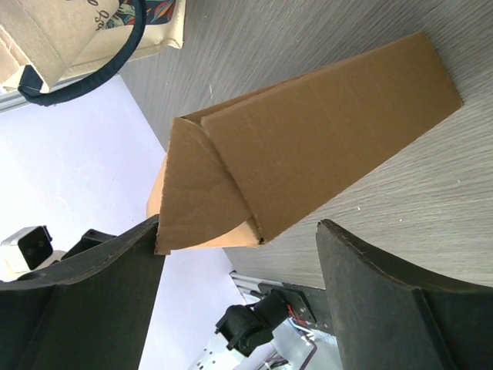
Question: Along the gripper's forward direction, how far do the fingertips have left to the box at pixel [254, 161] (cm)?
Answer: Approx. 0.7 centimeters.

